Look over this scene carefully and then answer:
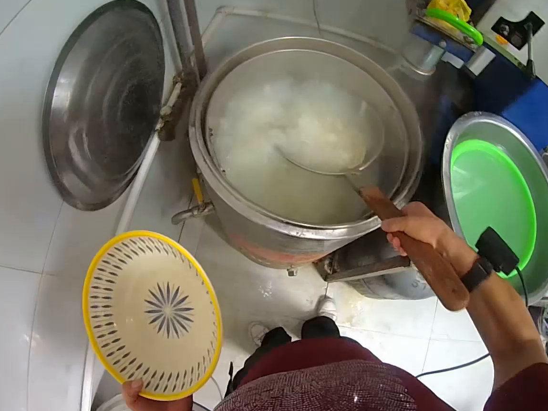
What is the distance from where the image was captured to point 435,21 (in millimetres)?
340

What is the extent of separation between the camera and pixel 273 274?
1249mm

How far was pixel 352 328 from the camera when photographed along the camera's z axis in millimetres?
1182

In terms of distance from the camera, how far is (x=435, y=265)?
1.033 feet

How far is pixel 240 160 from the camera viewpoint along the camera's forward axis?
2.180ft

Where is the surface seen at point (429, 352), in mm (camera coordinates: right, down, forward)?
(809, 738, 1217)

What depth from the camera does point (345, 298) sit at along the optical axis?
4.147 ft

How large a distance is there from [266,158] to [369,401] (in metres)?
0.546

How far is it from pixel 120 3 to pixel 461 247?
69.5 centimetres

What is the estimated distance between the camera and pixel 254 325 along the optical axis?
3.950ft

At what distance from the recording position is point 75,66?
0.347 metres

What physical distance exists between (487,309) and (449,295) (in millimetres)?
71

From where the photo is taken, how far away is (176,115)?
744 millimetres

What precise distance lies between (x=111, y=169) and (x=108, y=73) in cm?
20.3

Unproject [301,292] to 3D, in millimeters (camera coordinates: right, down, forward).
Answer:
(123, 382, 1259)

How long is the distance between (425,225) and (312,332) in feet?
2.649

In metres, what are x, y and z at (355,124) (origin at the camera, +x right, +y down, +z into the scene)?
(0.202, -0.202, 0.692)

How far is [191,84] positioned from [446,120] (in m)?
0.682

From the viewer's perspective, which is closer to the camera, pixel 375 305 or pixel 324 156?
pixel 324 156
